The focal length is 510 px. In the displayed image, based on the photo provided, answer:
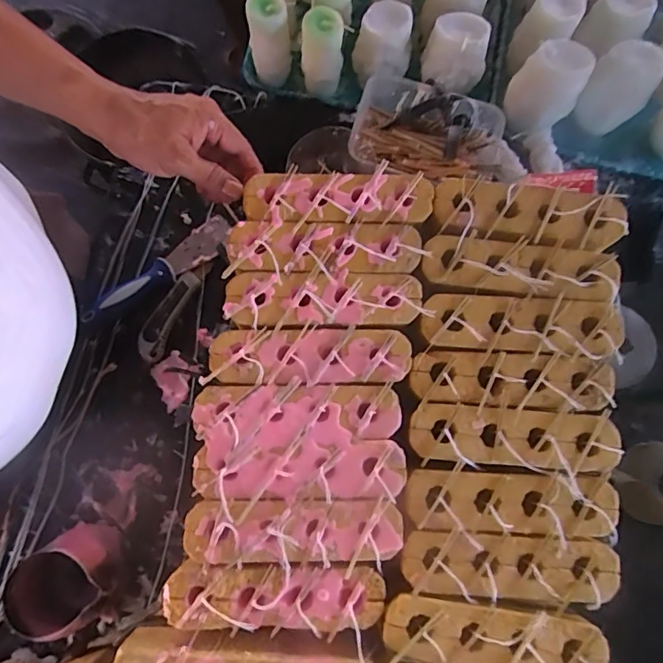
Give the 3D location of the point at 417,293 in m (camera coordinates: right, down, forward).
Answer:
(0.072, -0.032, 0.433)

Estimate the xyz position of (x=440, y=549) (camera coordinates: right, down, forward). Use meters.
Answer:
(0.083, 0.166, 0.391)

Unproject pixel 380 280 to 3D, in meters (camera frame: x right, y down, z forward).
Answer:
(0.041, -0.043, 0.435)

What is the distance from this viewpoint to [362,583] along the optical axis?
38.8cm

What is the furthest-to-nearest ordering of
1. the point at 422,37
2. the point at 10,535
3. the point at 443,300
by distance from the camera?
the point at 422,37 > the point at 10,535 > the point at 443,300

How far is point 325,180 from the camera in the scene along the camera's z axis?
0.446 m

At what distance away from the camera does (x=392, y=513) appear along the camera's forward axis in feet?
1.294

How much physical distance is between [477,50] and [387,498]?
578 millimetres

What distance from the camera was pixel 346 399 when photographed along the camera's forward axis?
0.415 meters

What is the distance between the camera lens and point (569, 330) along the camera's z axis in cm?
42.1

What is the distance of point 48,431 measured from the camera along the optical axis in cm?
59.3

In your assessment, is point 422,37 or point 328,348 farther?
point 422,37

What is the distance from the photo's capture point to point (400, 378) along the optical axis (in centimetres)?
42.0

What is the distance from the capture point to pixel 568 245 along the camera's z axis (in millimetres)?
437

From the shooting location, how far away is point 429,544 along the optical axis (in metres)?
0.394

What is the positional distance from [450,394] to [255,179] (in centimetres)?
24.7

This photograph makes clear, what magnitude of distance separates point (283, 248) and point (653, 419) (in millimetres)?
1359

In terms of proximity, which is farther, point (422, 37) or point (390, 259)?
point (422, 37)

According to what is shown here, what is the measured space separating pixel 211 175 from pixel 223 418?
209mm

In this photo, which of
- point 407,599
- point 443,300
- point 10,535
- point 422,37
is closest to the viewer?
point 407,599

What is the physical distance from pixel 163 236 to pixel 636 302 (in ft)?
4.521

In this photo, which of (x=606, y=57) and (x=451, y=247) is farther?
(x=606, y=57)

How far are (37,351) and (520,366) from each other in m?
0.369
